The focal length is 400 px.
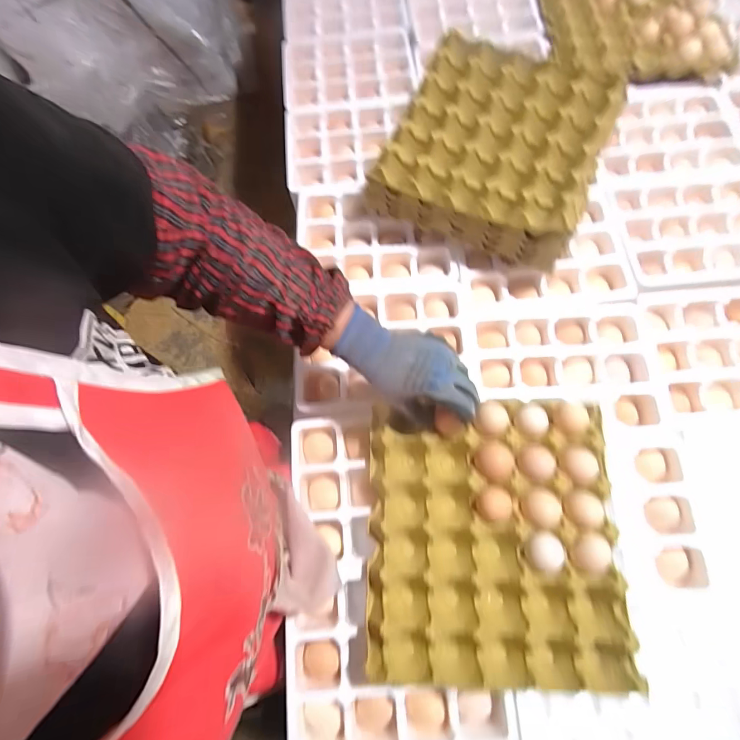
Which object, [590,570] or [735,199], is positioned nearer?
[590,570]

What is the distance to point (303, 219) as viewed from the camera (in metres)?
0.65

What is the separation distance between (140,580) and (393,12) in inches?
41.44

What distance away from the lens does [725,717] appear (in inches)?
16.93

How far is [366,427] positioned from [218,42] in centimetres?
128.4

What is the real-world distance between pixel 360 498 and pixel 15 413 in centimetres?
41.3

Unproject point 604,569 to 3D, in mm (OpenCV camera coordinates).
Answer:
(255, 216, 436)

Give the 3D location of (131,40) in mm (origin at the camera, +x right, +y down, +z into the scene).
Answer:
(-653, -902, 1104)

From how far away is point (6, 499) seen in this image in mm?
128

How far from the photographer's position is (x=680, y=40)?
2.192 feet

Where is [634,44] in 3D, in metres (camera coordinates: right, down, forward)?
(0.456, -0.560, 0.693)

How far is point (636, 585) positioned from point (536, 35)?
3.086 ft

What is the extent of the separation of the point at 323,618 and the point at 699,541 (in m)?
0.46

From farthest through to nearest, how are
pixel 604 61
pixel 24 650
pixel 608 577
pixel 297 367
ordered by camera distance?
pixel 604 61 → pixel 297 367 → pixel 608 577 → pixel 24 650

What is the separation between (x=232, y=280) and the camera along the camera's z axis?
0.37 meters

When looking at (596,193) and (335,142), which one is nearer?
(596,193)

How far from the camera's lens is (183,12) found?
40.81 inches

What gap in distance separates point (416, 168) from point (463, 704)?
674 mm

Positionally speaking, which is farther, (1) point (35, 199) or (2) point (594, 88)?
(2) point (594, 88)

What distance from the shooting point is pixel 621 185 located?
2.126 ft

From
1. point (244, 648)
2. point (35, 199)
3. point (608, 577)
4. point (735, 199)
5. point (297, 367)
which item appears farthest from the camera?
point (735, 199)

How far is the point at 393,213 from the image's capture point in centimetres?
59.3

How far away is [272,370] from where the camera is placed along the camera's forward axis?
152.5 centimetres
